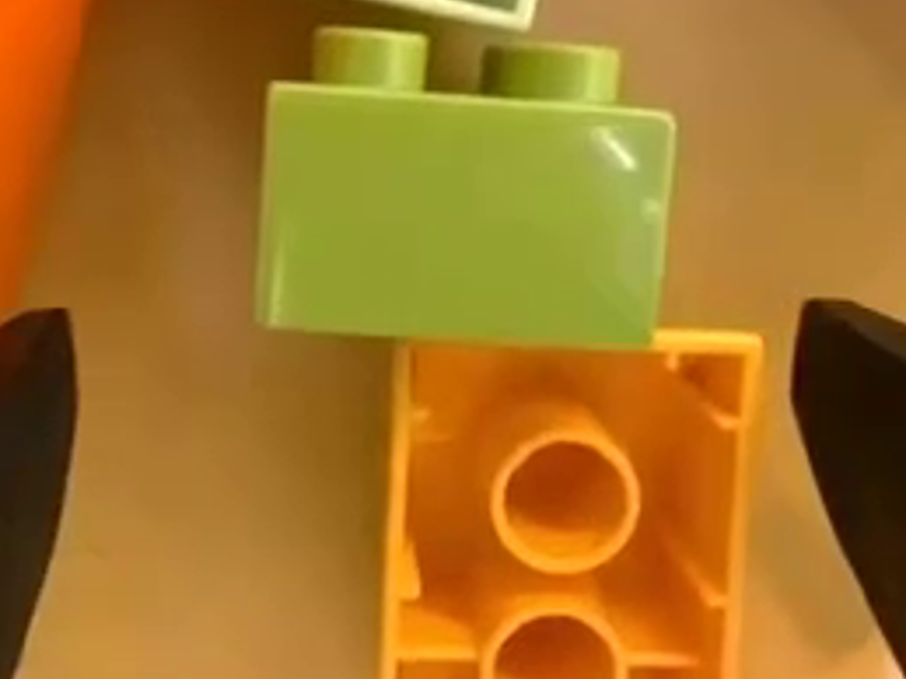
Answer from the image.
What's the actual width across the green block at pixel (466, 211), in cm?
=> 2
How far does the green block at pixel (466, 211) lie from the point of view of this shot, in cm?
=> 9
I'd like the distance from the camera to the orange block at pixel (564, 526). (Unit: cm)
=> 10
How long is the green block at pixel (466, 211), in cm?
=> 3
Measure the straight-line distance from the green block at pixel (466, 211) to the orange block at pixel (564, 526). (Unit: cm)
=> 3
